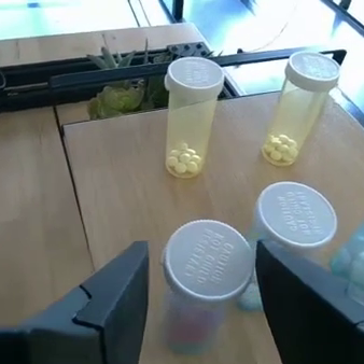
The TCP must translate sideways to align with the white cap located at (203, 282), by 0.3 centimeters to the left.
